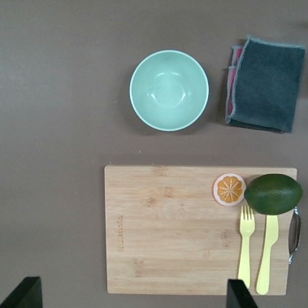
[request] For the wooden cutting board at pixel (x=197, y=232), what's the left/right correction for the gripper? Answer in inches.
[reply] For the wooden cutting board at pixel (x=197, y=232): 3.3in to the right.
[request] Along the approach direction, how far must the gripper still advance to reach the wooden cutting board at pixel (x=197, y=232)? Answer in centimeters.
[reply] The wooden cutting board at pixel (x=197, y=232): 38.6cm.
